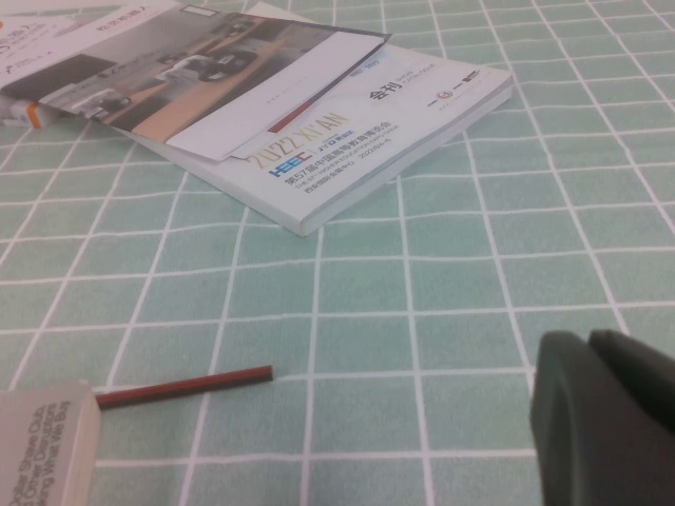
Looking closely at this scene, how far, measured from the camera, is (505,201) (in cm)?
37.6

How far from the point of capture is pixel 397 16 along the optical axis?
627mm

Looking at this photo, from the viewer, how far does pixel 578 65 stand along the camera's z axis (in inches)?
19.83

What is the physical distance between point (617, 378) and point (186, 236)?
31.6cm

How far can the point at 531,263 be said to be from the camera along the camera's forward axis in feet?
1.093

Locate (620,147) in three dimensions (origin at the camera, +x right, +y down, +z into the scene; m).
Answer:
(0.186, -0.072, 0.409)

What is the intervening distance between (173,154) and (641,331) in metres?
0.310

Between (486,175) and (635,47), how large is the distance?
0.223m

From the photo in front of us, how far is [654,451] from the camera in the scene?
0.081 meters

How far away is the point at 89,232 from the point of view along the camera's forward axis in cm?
39.8

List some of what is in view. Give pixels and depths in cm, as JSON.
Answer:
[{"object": "bench", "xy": [454, 274], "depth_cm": 33.3}]

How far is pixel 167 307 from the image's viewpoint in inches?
13.26

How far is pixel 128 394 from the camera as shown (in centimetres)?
28.7

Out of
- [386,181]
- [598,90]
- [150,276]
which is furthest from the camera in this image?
[598,90]

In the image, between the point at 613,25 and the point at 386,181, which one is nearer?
the point at 386,181

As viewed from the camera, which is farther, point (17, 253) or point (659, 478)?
point (17, 253)

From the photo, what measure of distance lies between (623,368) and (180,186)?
365 mm

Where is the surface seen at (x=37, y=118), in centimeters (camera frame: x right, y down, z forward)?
(-23.2, -11.3, 51.2)
